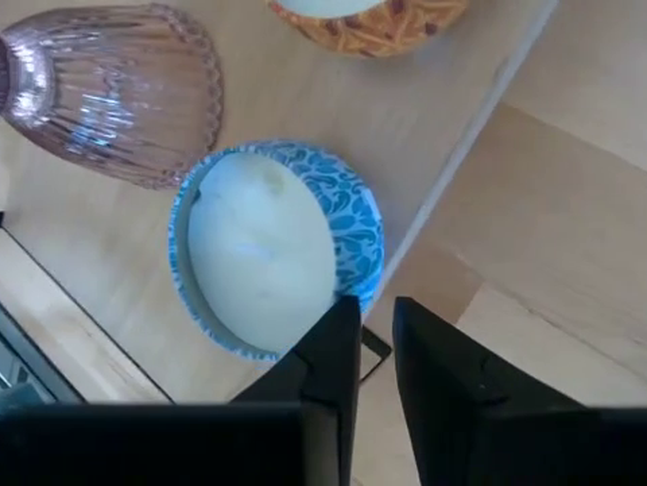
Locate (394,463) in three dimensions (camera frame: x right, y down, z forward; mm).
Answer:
(51, 159, 313)

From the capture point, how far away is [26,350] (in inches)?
7.19

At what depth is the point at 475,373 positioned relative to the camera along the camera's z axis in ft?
0.22

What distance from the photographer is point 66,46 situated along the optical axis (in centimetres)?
13.2

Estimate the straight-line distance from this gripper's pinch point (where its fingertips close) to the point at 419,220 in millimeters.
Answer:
38

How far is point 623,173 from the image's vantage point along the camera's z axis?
22.2cm

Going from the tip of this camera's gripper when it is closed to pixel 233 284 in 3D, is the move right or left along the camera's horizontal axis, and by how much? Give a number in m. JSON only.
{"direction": "left", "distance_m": 0.041}

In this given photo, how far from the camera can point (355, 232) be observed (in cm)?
11.5

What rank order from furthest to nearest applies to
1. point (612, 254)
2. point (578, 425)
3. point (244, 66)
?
point (612, 254)
point (244, 66)
point (578, 425)

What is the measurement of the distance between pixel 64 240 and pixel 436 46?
0.19 metres

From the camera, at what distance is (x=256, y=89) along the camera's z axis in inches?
5.89

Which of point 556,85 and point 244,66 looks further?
point 556,85

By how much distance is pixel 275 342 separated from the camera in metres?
0.13

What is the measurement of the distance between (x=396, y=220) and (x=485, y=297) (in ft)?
0.52

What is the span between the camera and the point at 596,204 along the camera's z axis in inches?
9.05

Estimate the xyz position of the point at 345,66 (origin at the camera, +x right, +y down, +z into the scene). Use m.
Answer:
(0.007, -0.053, 0.133)

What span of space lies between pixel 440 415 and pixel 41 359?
172mm

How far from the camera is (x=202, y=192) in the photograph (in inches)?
5.19

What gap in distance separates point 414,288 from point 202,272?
0.18 metres

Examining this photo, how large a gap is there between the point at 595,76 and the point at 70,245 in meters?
0.28

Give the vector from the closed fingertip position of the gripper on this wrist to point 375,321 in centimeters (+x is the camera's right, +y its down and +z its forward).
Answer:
(2.1, 3.6, 19.5)

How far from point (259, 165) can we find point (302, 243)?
0.03m

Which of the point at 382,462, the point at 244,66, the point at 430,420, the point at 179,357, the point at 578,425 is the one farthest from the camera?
the point at 382,462

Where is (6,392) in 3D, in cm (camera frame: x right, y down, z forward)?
(-41.3, 19.4, 58.2)

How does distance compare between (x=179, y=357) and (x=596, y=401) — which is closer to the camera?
(x=179, y=357)

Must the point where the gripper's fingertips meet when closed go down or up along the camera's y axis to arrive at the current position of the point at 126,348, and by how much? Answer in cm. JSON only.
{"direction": "down", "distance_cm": 3.0}

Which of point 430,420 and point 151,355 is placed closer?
point 430,420
